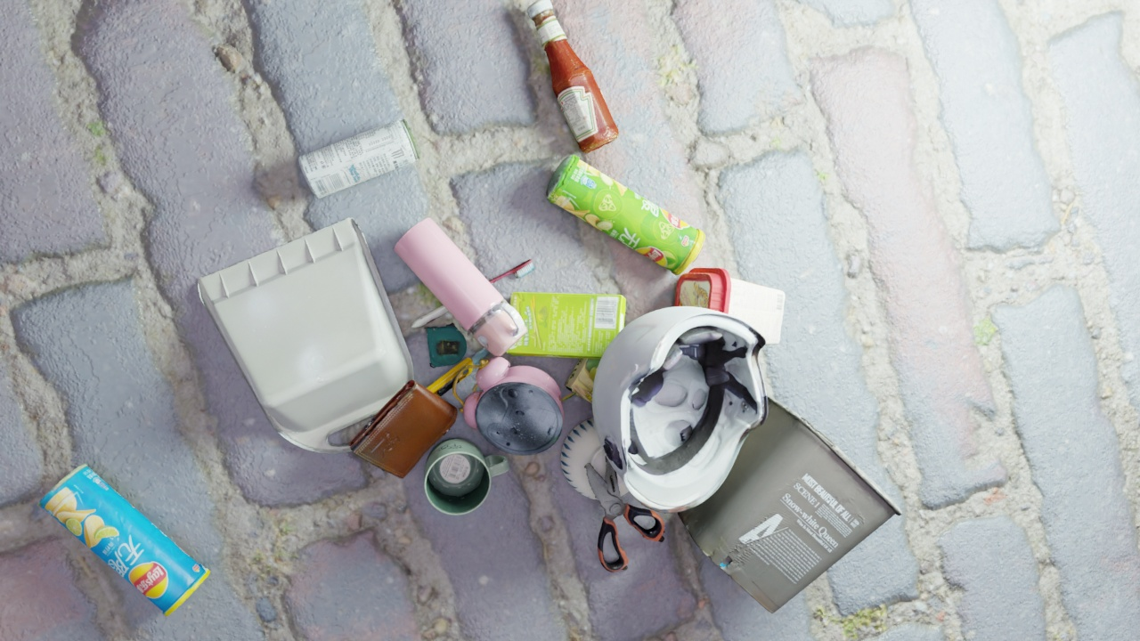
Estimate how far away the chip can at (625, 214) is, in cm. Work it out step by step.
Opposite edges: (553, 172), (695, 259)
True size across the view: about 22.6 cm
Size in the image = sqrt((695 - 553)^2 + (259 - 172)^2) = 167 px
Focal length: about 820 px
Depth = focal length * true size / size in the image = 820 * 22.6 / 167 = 111.0 cm
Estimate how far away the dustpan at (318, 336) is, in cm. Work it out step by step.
Opposite edges: (266, 251), (347, 449)
True size across the view: about 28.6 cm
Size in the image = sqrt((347 - 266)^2 + (449 - 251)^2) = 214 px
Depth = focal length * true size / size in the image = 820 * 28.6 / 214 = 109.6 cm
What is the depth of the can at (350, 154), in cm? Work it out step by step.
Opposite edges: (305, 179), (412, 139)
True size across the view: about 14.8 cm
Size in the image = sqrt((412 - 305)^2 + (179 - 139)^2) = 114 px
Depth = focal length * true size / size in the image = 820 * 14.8 / 114 = 106.5 cm
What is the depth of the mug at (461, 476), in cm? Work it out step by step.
Opposite edges: (425, 469), (509, 469)
True size across the view: about 11.1 cm
Size in the image = 509 - 425 = 84 px
Depth = focal length * true size / size in the image = 820 * 11.1 / 84 = 108.4 cm
